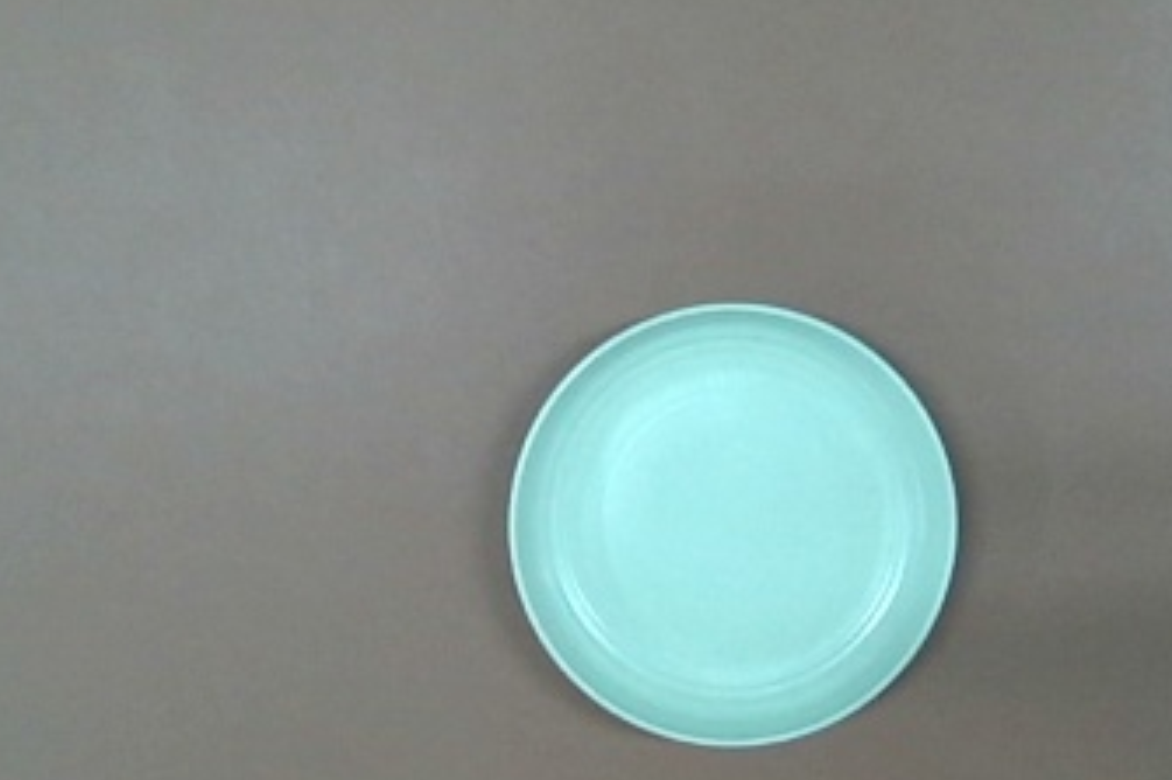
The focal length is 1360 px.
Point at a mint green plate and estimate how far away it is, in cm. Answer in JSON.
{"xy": [732, 487], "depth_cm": 62.5}
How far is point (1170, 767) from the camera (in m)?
0.635
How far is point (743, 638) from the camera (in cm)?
62.9
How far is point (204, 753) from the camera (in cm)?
64.5
